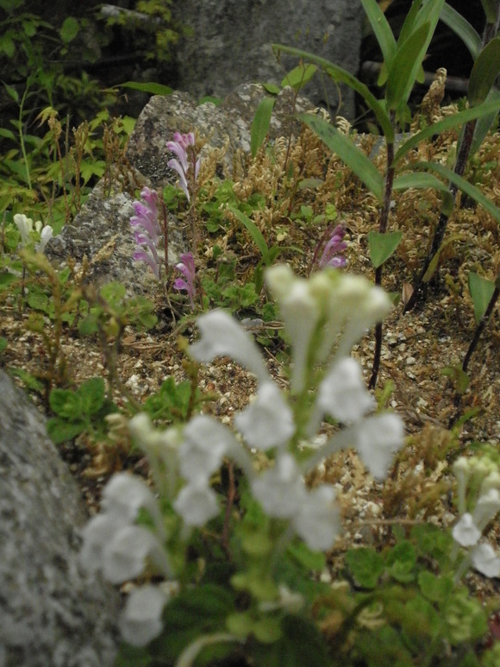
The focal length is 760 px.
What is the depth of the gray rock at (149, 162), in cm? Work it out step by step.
Endpoints: (260, 84), (88, 276)
Real span ≈ 16.1 cm
Span in the image = √((260 − 88)² + (276 − 84)²) = 258 px
Depth = focal length × real span ÷ span in the image = 760 × 16.1 ÷ 258 = 47.4 cm
